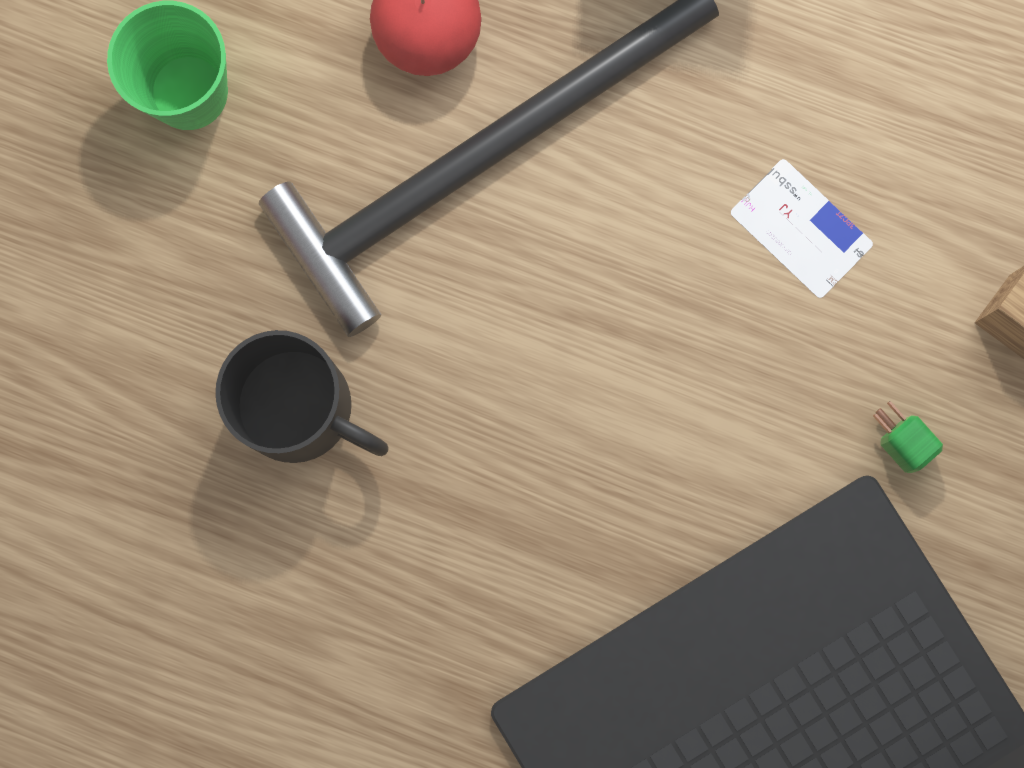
Could you estimate how far the card at (801, 228) is from the camera?
Answer: 46.7 in
Could you estimate how far the mug at (287, 399) is from the camera?
Answer: 46.1 in
Could you estimate how far the cup at (170, 64) is from the camera?
Answer: 47.2 in
